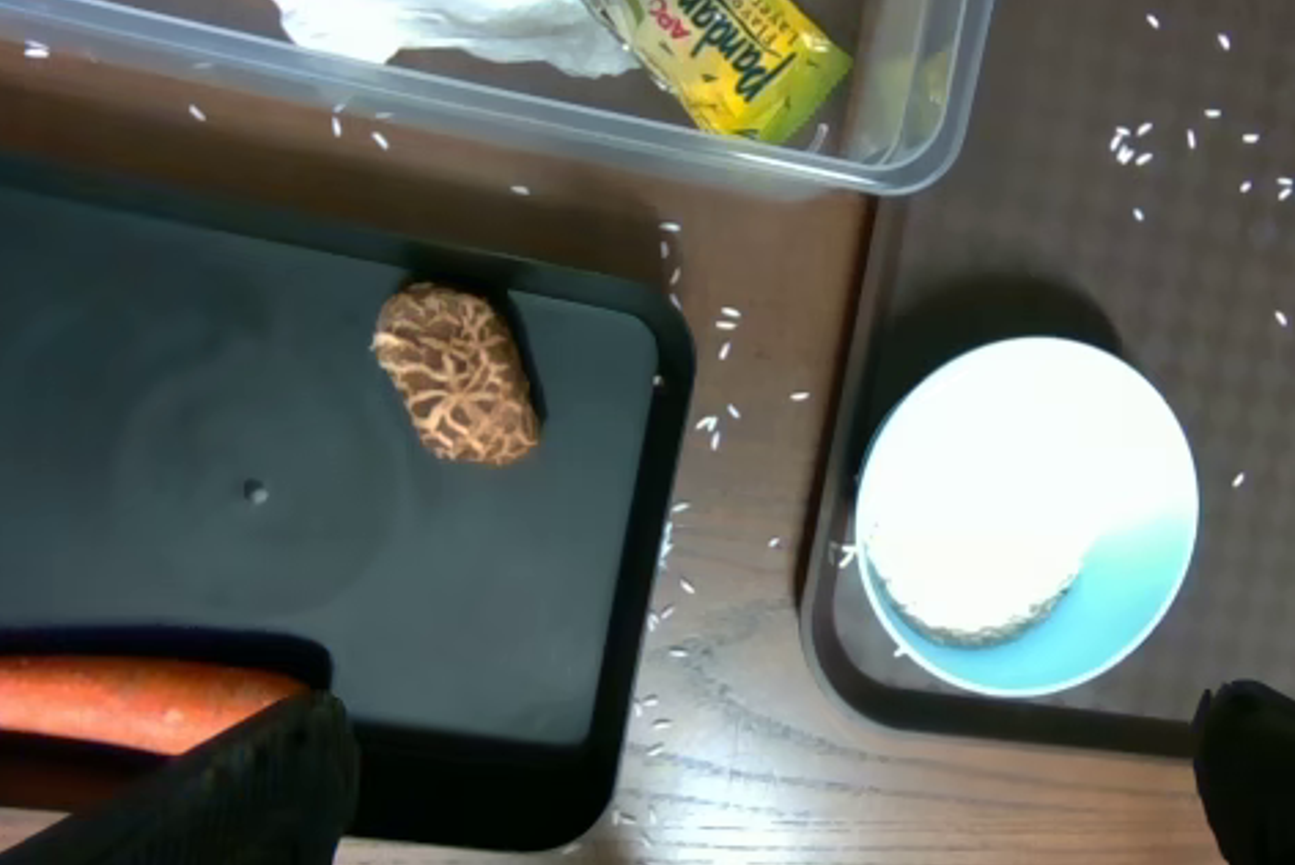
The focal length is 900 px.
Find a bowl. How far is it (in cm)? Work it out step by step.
Location: (1035, 429)
Edges: (1026, 339), (1026, 696)
Span in pixels = 696 - 339 = 357 px
Actual span: about 12.2 cm
Distance = focal length * actual span / span in pixels = 900 * 12.2 / 357 = 30.8 cm
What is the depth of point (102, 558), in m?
0.290
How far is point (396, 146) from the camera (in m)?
0.295
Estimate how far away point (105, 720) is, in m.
0.272
